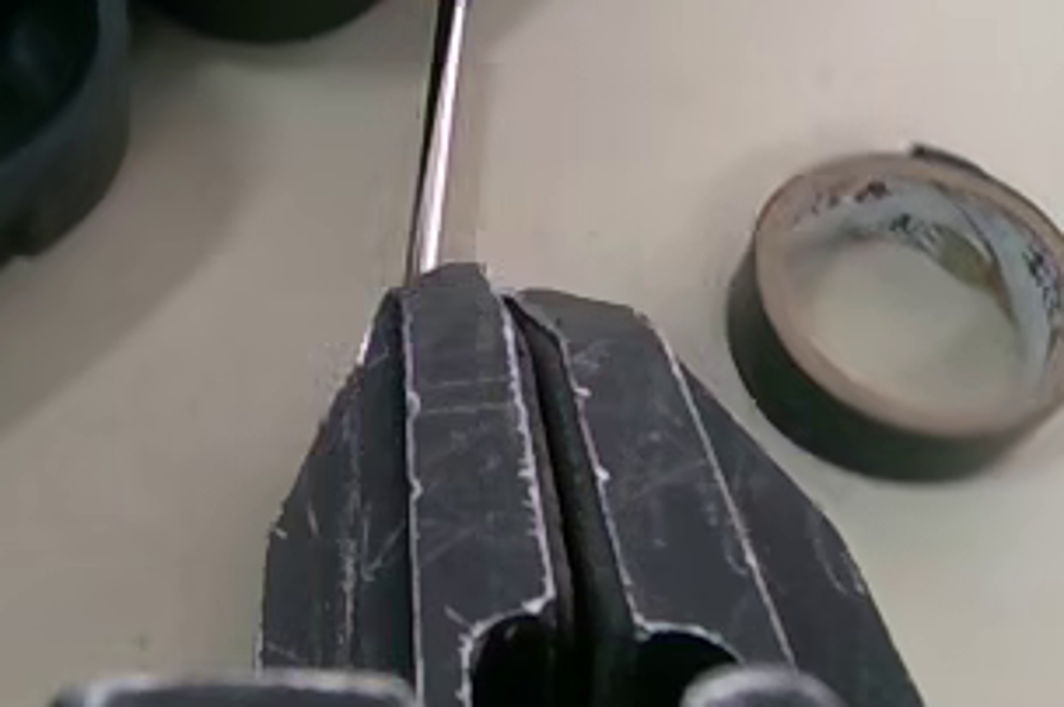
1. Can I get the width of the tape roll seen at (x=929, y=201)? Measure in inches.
Around 1.9 inches across.
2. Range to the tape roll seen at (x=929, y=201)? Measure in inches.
It's 8.2 inches away.
